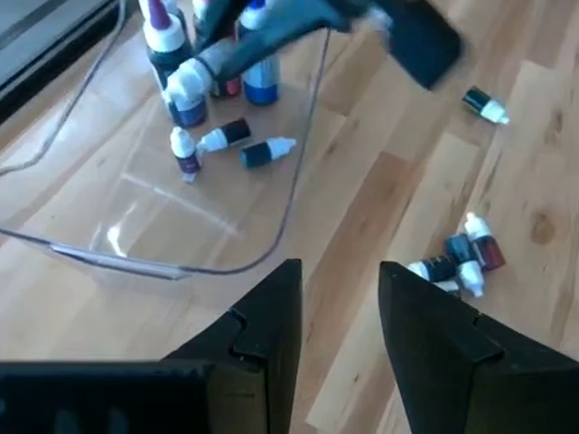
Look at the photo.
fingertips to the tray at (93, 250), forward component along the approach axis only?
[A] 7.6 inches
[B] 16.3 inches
A
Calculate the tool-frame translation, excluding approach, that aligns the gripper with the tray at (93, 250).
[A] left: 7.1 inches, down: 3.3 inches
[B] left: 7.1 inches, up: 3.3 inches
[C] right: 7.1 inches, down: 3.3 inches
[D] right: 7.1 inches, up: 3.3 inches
A
